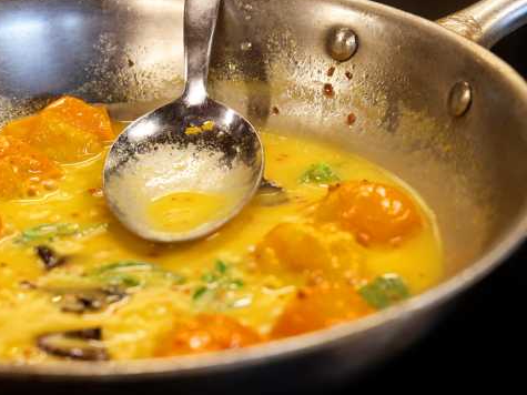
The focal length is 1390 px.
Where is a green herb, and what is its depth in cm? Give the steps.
Pixel: (134, 273)
Edge pixels: (89, 272), (184, 277)
Apparent size = sqrt((184 - 89)**2 + (277 - 272)**2) = 95 px
Physical size ~ 3.0 cm
Distance = focal length * physical size / apparent size = 1390 * 3.0 / 95 = 43.9 cm
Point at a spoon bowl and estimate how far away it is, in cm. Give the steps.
Pixel: (183, 168)
Edge pixels: (107, 198), (259, 139)
Apparent size = sqrt((259 - 107)**2 + (198 - 139)**2) = 163 px
Physical size ~ 5.8 cm
Distance = focal length * physical size / apparent size = 1390 * 5.8 / 163 = 49.5 cm
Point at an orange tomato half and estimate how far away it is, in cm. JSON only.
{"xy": [4, 169], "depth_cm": 48.9}
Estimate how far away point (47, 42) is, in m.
0.545
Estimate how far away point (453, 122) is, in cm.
48.0
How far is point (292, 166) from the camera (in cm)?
50.4
